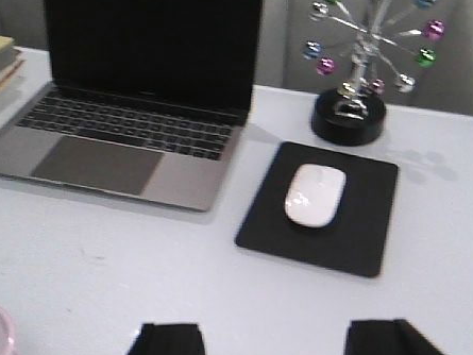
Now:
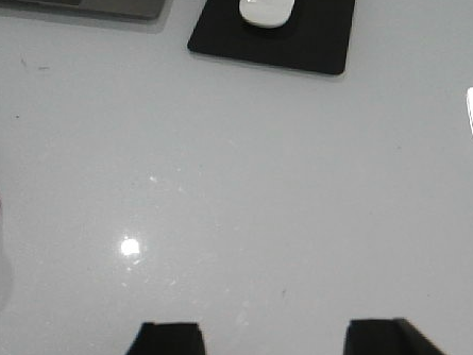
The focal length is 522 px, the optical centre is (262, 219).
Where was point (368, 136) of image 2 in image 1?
hidden
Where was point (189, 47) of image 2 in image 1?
[237, 242]
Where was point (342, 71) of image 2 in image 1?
[378, 275]
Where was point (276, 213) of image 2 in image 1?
out of view
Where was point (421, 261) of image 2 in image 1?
out of view
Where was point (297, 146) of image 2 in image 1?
out of view
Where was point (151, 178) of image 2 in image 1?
out of view
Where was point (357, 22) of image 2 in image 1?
[396, 225]
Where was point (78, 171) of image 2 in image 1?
out of view
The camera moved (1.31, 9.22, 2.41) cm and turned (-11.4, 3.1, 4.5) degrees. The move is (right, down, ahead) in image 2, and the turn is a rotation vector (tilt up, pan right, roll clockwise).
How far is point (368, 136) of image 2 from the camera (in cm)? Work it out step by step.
Same point in image 1: hidden, so can't triangulate
Depth ≈ 48.4 cm
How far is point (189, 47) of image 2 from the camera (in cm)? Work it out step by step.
Same point in image 1: (237, 242)
Lens distortion: small
Corrected for the turn = (237, 242) rotated by (11.4, -3.1, -4.5) degrees = (206, 140)
Disparity in y = 140 - 47 = 93 px
Pixels from centre = 140 - 219 = -79 px
Depth = (focal length · move down - pixels from centre · move ahead) / disparity = (522 · 9.22 - (-79) · 2.41) / 93 = (4812.84 - (-190.39)) / 93 = 5003.23 / 93 = 53.8 cm
